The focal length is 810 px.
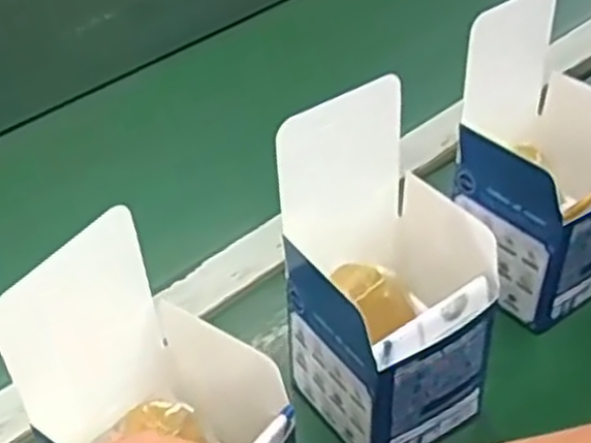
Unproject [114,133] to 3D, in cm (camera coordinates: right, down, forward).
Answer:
(-19.9, -9.7, 87.9)

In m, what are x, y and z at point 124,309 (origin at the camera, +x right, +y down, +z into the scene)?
(-0.079, 0.040, 0.370)

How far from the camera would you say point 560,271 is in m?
0.49

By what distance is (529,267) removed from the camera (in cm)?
50.1

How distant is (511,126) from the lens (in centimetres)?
52.0

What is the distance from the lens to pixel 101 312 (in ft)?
1.18

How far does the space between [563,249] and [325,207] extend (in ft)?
0.49

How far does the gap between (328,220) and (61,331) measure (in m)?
0.15

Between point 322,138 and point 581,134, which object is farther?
point 581,134

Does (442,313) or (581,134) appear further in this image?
(581,134)

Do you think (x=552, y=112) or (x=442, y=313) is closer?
(x=442, y=313)

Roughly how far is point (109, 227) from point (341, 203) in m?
0.14

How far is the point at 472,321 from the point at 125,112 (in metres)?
0.56

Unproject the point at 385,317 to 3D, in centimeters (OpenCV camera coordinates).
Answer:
(4.6, 5.0, 42.5)

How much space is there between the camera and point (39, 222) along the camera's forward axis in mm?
871

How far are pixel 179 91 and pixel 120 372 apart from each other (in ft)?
1.79

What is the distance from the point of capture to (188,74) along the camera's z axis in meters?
0.88

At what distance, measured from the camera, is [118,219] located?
0.34 m

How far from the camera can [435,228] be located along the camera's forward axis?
0.44 meters

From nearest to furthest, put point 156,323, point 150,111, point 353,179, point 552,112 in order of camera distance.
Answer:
point 156,323
point 353,179
point 552,112
point 150,111

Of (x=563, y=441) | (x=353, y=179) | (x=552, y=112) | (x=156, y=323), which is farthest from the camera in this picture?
(x=552, y=112)

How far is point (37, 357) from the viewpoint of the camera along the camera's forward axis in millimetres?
333

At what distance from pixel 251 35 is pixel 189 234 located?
0.24 m
